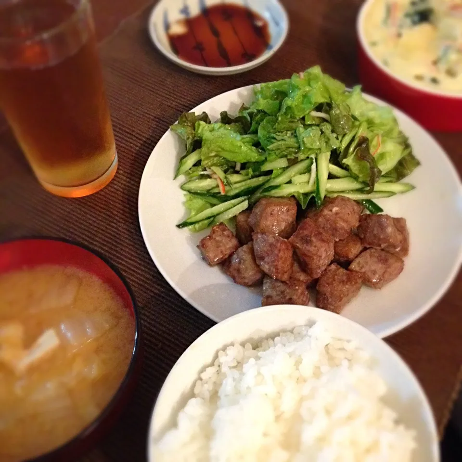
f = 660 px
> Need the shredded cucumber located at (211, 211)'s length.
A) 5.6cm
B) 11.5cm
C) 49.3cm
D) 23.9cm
A)
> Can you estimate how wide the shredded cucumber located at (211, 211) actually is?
0.7cm
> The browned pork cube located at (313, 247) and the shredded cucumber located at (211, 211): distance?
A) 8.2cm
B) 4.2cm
A)
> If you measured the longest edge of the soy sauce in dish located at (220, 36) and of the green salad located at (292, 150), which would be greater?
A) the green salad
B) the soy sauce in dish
A)
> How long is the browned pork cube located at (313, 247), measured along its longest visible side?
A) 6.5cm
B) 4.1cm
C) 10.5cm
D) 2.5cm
B)
